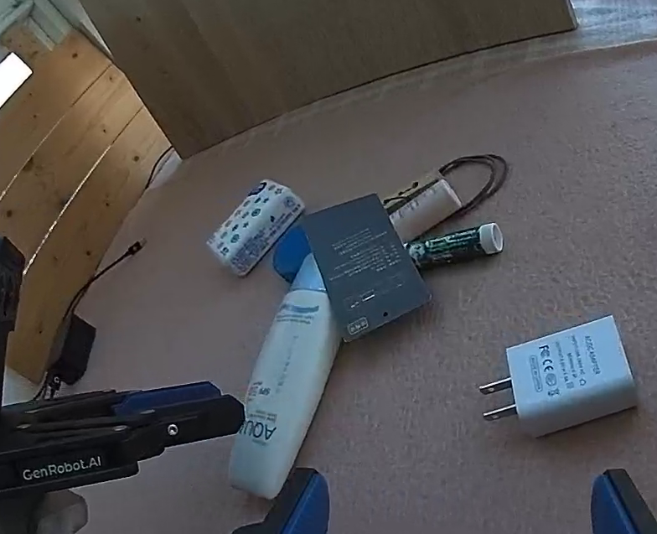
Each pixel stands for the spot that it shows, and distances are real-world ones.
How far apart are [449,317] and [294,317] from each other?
0.279 ft

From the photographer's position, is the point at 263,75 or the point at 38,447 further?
the point at 263,75

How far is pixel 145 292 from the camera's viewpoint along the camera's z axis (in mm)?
524

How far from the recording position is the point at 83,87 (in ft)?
2.296

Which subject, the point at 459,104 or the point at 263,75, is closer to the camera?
the point at 459,104

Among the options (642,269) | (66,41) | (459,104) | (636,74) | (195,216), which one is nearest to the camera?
(642,269)

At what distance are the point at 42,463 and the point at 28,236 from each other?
0.569 meters

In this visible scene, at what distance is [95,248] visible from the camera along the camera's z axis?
27.54 inches

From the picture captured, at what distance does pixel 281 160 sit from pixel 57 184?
38.2 cm

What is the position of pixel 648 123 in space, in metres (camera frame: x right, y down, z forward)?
(0.179, -0.091, 0.253)

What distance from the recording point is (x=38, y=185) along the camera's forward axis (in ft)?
2.112

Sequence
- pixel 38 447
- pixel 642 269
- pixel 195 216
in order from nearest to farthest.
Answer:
pixel 38 447 → pixel 642 269 → pixel 195 216

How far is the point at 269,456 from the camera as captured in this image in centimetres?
25.0

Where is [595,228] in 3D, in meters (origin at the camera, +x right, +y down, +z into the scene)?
(0.130, -0.022, 0.232)

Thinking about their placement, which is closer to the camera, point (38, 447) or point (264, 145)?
point (38, 447)

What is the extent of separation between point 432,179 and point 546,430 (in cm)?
17.8

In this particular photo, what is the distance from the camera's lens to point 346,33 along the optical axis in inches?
18.71

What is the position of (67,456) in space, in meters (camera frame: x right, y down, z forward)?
(-0.104, 0.065, 0.171)

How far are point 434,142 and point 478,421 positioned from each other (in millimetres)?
221

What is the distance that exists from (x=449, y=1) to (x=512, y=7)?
0.055 m

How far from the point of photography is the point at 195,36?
560mm

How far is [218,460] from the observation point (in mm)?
300

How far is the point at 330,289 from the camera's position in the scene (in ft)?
0.924
